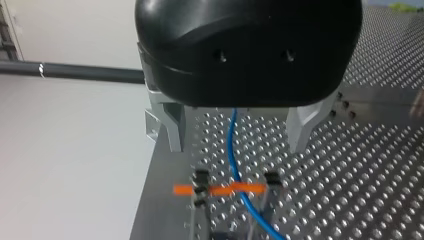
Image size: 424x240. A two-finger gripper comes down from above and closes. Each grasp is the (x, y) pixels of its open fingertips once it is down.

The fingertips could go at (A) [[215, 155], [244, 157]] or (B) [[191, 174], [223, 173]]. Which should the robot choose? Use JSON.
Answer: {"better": "A", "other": "misses"}

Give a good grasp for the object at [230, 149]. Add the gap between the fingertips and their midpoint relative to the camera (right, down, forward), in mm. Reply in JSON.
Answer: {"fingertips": [[218, 155], [241, 156]], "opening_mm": 28, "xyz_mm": [17, 32, 365]}

